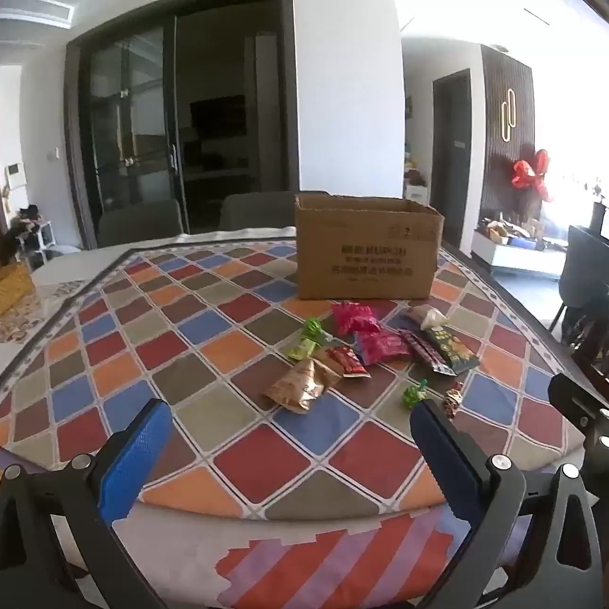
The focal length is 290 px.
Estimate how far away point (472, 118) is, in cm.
185.5
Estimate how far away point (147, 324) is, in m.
0.43
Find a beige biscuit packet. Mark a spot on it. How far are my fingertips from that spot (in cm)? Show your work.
Where the fingertips would meet: pixel (290, 394), depth ≈ 13.1 cm
Beige biscuit packet: pixel (311, 377), depth ≈ 28.0 cm
Forward = object depth - fingertip depth = 28.0 - 13.1 = 14.9 cm
Right of the fingertips ≈ 2.0 cm
Down from the fingertips ≈ 2.3 cm
Total distance = √(forward² + right² + down²) = √(14.9² + 2.0² + 2.3²) = 15.2 cm
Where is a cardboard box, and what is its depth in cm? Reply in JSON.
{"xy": [358, 246], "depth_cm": 41.8}
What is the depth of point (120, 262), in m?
0.71
